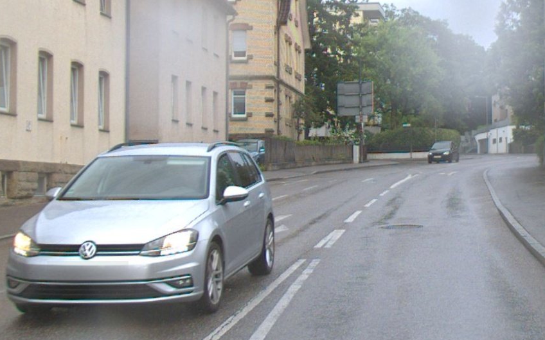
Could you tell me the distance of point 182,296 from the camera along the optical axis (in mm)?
9170

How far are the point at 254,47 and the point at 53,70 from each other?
31.7 meters

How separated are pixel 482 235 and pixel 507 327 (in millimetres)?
8058

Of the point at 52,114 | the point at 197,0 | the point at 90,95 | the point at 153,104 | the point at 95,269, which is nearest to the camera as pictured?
the point at 95,269

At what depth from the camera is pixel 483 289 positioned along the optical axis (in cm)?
1044

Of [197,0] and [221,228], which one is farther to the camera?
[197,0]

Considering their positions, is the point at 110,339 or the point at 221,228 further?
the point at 221,228

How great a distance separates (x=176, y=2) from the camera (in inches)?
1480

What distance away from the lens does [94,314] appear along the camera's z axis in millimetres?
9112

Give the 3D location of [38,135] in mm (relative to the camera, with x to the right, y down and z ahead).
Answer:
(-5407, -784, 25201)

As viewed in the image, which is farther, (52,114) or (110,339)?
(52,114)

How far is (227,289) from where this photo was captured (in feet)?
32.1

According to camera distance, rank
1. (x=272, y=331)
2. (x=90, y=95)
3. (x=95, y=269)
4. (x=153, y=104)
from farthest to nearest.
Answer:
(x=153, y=104), (x=90, y=95), (x=95, y=269), (x=272, y=331)

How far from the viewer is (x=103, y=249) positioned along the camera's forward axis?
9.09 metres

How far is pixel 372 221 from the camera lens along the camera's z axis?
64.2 ft

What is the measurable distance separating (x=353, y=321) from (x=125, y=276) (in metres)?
1.95

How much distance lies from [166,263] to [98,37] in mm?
20870

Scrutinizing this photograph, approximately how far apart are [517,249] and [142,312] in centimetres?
641

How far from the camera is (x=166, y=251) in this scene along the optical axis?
9.19 meters

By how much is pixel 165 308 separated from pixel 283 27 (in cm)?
5103

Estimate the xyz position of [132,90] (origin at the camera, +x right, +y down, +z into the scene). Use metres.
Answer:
(-4.57, -2.52, 35.30)

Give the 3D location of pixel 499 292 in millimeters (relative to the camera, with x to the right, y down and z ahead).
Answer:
(2236, 1168, 10121)

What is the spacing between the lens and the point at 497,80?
146ft
